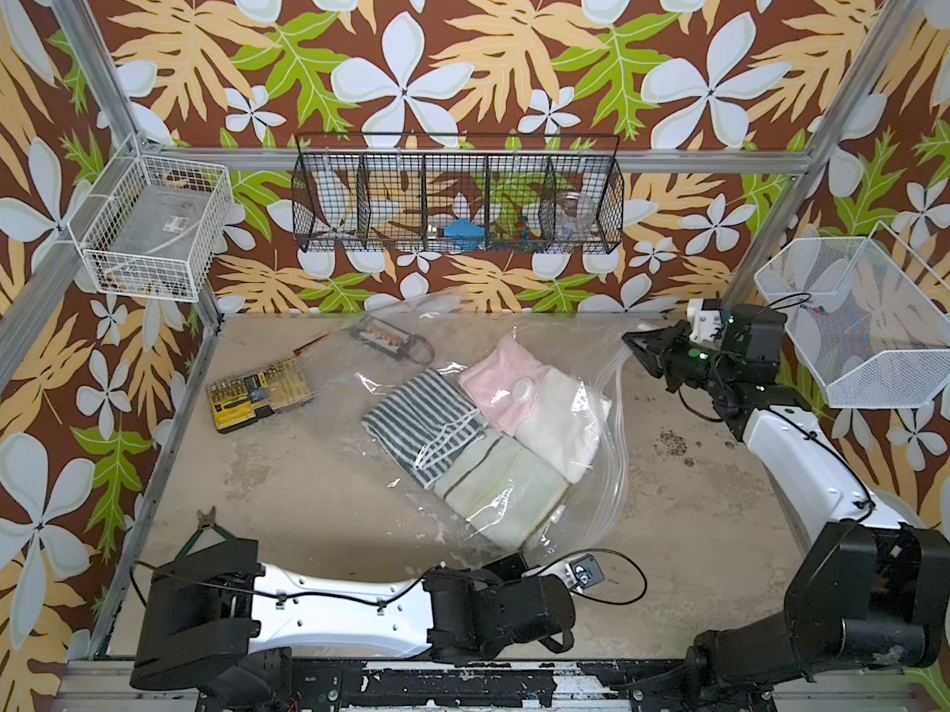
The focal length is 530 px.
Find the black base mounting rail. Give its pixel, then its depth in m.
(316, 693), 0.758 m
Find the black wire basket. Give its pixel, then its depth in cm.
(363, 193), 98.5 cm
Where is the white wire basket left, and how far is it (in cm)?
(145, 220), 89.0 cm
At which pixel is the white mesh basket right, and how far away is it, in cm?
(874, 329), 82.8 cm
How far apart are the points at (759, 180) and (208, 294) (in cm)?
116.7
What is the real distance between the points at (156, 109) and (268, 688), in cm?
90.2
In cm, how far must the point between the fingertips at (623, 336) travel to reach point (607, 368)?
6.4
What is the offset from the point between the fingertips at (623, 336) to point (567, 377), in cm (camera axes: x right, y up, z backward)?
-7.0, -6.7, -7.6
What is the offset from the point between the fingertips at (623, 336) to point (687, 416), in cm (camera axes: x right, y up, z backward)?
4.8, -11.7, 11.7
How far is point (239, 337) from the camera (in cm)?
121.2
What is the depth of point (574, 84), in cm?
86.4
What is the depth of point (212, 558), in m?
0.451
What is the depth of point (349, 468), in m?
0.988
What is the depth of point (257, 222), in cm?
107.6
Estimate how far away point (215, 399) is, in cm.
104.7
